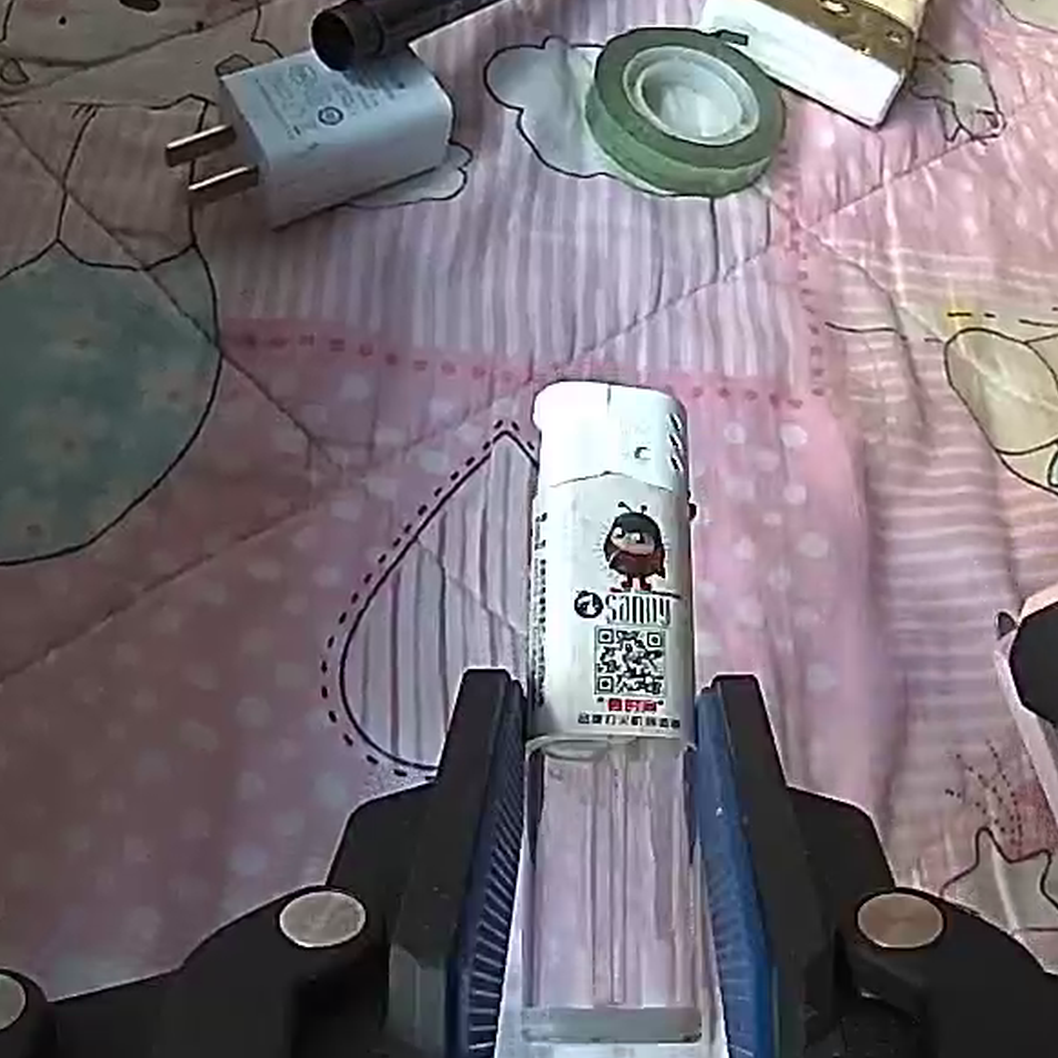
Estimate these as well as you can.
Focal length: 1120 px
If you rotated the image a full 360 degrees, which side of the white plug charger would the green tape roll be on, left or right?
right

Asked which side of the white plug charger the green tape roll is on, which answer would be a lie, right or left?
left

